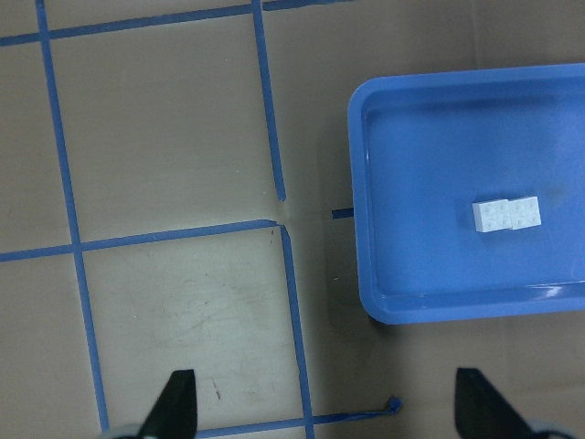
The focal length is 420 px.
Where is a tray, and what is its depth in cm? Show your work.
Pixel: (443, 142)
Endpoints: (464, 71), (481, 316)
Size in the image = √((481 − 464)² + (316 − 71)²) = 246 px
True size ≈ 26.4 cm
Depth = focal length × true size ÷ size in the image = 420 × 26.4 ÷ 246 = 45.1 cm
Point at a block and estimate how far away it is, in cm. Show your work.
Pixel: (490, 214)
Endpoints: (475, 218), (508, 213)
Size in the image = √((508 − 475)² + (218 − 213)²) = 33 px
True size ≈ 3.5 cm
Depth = focal length × true size ÷ size in the image = 420 × 3.5 ÷ 33 = 44.5 cm
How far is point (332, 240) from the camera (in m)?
0.488
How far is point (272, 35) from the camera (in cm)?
47.4
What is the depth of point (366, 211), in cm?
45.3
